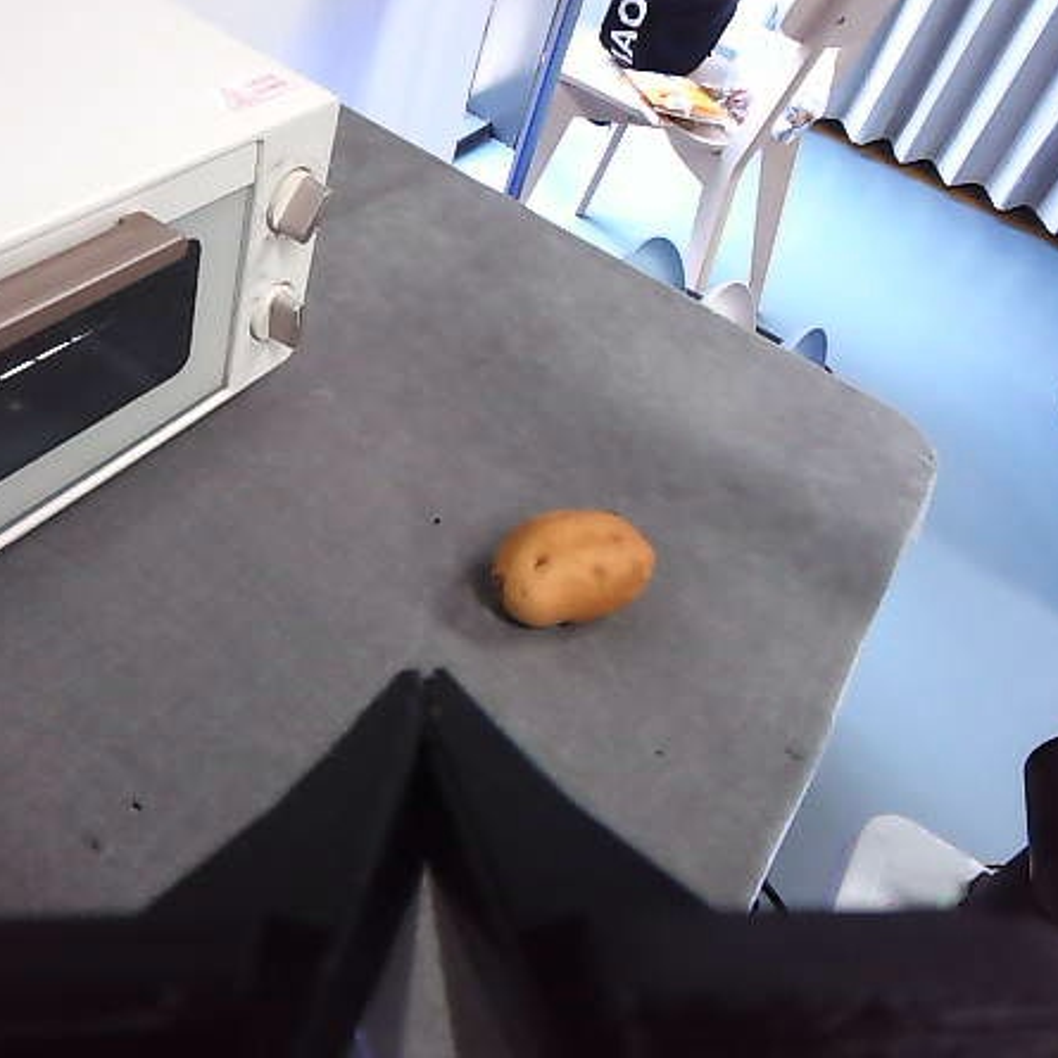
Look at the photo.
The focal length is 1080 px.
Any idea how wide the potato is, in cm? 6.3 centimeters.
Quick question, how long is the potato, in cm? 9.2 centimeters.
the depth at the potato, in cm? 58.0 centimeters.
